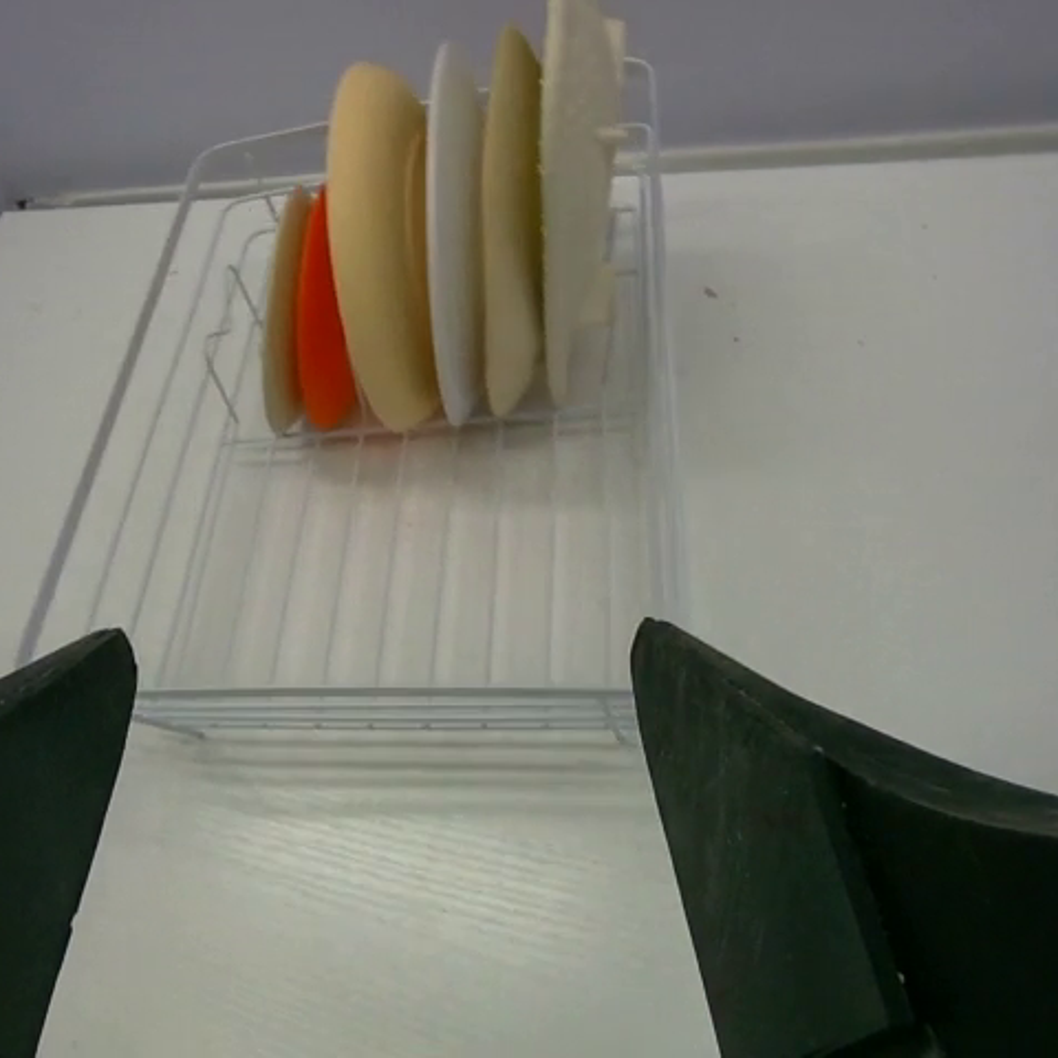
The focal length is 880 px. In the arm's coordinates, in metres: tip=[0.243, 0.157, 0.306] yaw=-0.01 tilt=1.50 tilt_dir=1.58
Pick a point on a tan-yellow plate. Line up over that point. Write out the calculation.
Tan-yellow plate: at (278, 342)
Spot straight below the gripper: (611, 953)
Gap right in the picture ≈ -0.127 m
Gap up in the picture ≈ 0.301 m
Picture right, in the arm's axes = (cos(yaw), sin(yaw)) = (cos(-0.01), sin(-0.01)) = (1.000, -0.010)
Picture up, in the arm's axes = (-sin(yaw), cos(yaw)) = (0.010, 1.000)
Move = gap right · picture right + gap up · picture up = -0.127 · (1.000, -0.010) + 0.301 · (0.010, 1.000) = (-0.124, 0.302) m
Goal = tip + move = (0.243, 0.157) + (-0.124, 0.302) = (0.119, 0.459) m
Length of the move = √((-0.124)² + 0.302²) = 0.326 m
Lined up to begin with (within 0.02 m)? 0.326 ≥ 0.02, so no
